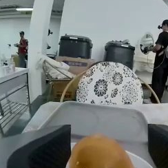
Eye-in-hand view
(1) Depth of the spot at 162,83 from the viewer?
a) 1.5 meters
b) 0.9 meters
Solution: a
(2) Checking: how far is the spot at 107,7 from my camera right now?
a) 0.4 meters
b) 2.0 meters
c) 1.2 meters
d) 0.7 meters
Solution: b
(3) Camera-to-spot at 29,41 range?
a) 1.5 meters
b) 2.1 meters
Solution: a
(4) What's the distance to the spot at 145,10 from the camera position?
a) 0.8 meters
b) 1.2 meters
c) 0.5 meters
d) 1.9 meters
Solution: d
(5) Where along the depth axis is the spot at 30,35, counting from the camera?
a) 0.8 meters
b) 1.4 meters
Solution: b
